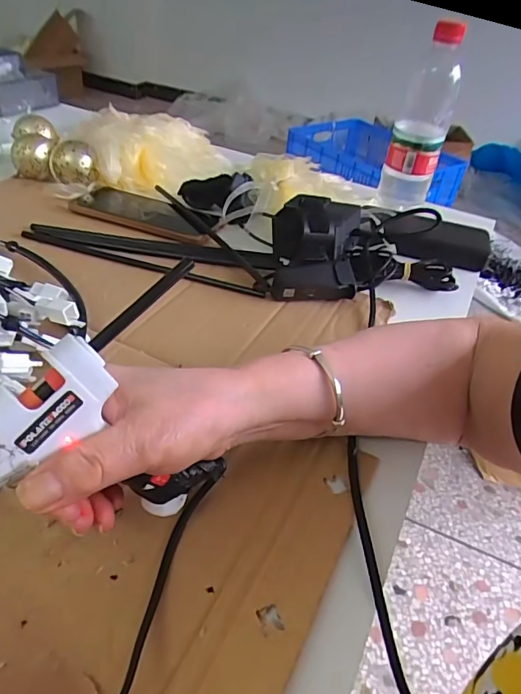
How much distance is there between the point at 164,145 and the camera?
643mm

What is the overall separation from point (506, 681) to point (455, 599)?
3.202ft

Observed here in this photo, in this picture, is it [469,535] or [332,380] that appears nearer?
[332,380]

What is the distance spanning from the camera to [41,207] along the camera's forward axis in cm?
56.4

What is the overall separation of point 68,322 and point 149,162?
35.0 cm

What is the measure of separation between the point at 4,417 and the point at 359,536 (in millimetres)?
204

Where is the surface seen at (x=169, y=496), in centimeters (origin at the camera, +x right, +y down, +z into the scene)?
(-4.7, 7.7, 24.7)

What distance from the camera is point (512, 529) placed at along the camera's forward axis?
1.187 m

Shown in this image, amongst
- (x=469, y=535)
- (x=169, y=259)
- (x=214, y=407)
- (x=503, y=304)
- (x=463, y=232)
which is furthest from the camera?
(x=503, y=304)

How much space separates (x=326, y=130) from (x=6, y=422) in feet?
8.115

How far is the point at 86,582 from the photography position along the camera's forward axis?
0.249 metres

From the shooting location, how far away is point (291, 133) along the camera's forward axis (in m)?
2.172

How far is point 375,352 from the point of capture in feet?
0.997

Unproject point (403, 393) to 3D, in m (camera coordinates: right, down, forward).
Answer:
(0.091, 0.029, 0.303)

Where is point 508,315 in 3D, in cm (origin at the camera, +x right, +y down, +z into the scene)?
(100.2, -12.6, 193.9)

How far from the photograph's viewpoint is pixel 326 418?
0.286m

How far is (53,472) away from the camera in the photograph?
0.192 meters

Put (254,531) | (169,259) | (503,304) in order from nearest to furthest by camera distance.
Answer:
(254,531) < (169,259) < (503,304)

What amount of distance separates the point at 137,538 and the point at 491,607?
106.1 cm

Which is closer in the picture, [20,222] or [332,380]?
[332,380]

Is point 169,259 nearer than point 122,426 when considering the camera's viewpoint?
No

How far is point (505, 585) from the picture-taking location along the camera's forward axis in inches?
42.42

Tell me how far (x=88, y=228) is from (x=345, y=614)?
456mm
